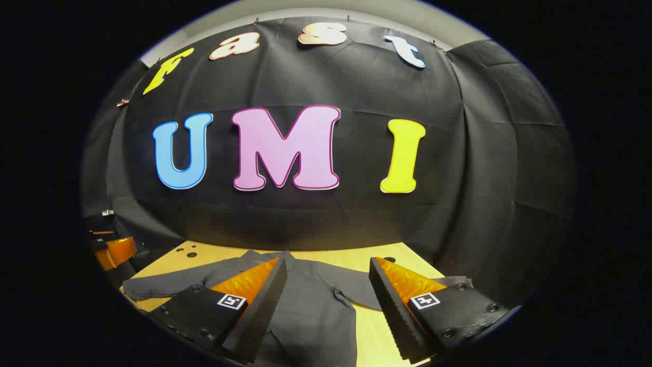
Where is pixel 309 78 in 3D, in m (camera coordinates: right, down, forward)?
(-0.057, -0.412, 0.472)

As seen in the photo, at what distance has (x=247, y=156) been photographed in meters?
0.490

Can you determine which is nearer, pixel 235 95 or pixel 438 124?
pixel 235 95

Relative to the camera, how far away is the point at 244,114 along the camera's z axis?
0.460 m

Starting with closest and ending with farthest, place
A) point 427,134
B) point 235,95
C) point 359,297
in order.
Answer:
point 359,297
point 235,95
point 427,134

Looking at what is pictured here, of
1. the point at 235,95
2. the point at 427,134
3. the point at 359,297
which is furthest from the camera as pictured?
the point at 427,134

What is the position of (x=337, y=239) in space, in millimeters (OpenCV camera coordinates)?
(47, 257, 647)

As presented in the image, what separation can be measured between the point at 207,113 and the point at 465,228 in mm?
1228

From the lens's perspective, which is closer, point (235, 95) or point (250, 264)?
point (235, 95)

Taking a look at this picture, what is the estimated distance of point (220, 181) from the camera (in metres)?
0.507

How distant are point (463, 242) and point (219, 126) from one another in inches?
45.96

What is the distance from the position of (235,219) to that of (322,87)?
632mm

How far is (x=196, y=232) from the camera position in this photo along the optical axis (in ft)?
1.880

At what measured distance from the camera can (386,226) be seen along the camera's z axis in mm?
651

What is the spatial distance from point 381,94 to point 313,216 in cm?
57.4

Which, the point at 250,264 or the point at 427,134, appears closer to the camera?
the point at 250,264

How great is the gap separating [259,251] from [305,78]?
31.18 inches

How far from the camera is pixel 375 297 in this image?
36.1cm

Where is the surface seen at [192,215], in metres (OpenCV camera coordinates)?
(-0.576, 0.152, 0.542)

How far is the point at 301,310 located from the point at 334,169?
49.2 centimetres

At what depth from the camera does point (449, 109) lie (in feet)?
1.924

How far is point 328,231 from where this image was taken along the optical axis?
2.057ft

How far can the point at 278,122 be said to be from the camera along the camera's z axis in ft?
1.598
